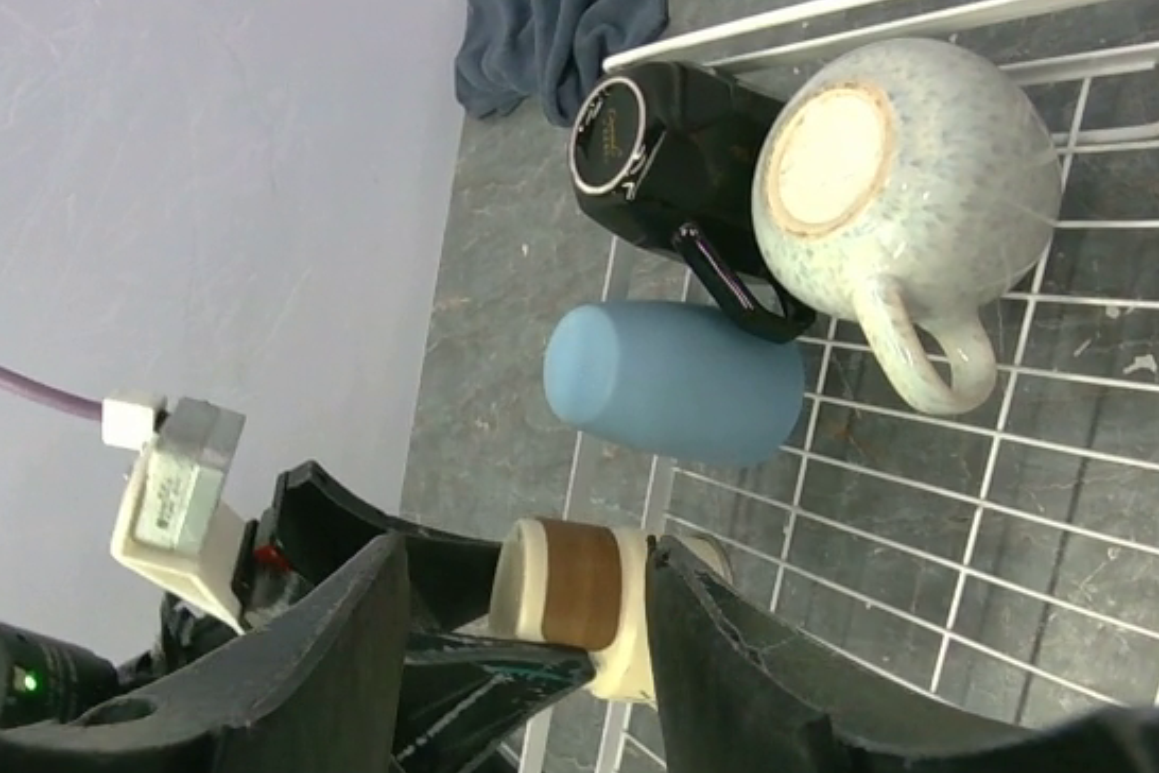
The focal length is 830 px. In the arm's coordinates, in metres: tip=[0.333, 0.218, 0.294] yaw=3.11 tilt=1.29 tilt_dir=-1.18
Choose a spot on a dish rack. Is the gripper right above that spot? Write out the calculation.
Dish rack: pixel (1005, 555)
Where the gripper would land: (1136, 587)
Offset right in the image ~ -0.047 m
Offset up in the image ~ 0.016 m
Image right, in the arm's axes = (cos(yaw), sin(yaw)) = (cos(3.11), sin(3.11)) = (-1.000, 0.032)
Image up, in the arm's axes = (-sin(yaw), cos(yaw)) = (-0.032, -1.000)
Move = offset right * image right + offset up * image up = -0.047 * (-1.000, 0.032) + 0.016 * (-0.032, -1.000) = (0.046, -0.018) m
New position = tip + move = (0.333, 0.218) + (0.046, -0.018) = (0.379, 0.200) m
Length of the move = sqrt(0.046**2 + (-0.018)**2) = 0.049 m
Lined up (within 0.02 m)? 0.049 >= 0.02, so no
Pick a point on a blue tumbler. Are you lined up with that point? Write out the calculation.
Blue tumbler: pixel (659, 379)
Where the gripper would land: (1136, 587)
Offset right in the image ~ -0.117 m
Offset up in the image ~ 0.087 m
Image right, in the arm's axes = (cos(yaw), sin(yaw)) = (cos(3.11), sin(3.11)) = (-1.000, 0.032)
Image up, in the arm's axes = (-sin(yaw), cos(yaw)) = (-0.032, -1.000)
Move = offset right * image right + offset up * image up = -0.117 * (-1.000, 0.032) + 0.087 * (-0.032, -1.000) = (0.114, -0.091) m
New position = tip + move = (0.333, 0.218) + (0.114, -0.091) = (0.447, 0.127) m
Length of the move = sqrt(0.114**2 + (-0.091)**2) = 0.146 m
Lined up (within 0.02 m)? 0.146 >= 0.02, so no
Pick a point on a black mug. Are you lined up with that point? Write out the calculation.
Black mug: pixel (669, 134)
Where the gripper would land: (1136, 587)
Offset right in the image ~ -0.081 m
Offset up in the image ~ 0.173 m
Image right, in the arm's axes = (cos(yaw), sin(yaw)) = (cos(3.11), sin(3.11)) = (-1.000, 0.032)
Image up, in the arm's axes = (-sin(yaw), cos(yaw)) = (-0.032, -1.000)
Move = offset right * image right + offset up * image up = -0.081 * (-1.000, 0.032) + 0.173 * (-0.032, -1.000) = (0.075, -0.176) m
New position = tip + move = (0.333, 0.218) + (0.075, -0.176) = (0.408, 0.042) m
Length of the move = sqrt(0.075**2 + (-0.176)**2) = 0.191 m
Lined up (within 0.02 m)? 0.191 >= 0.02, so no
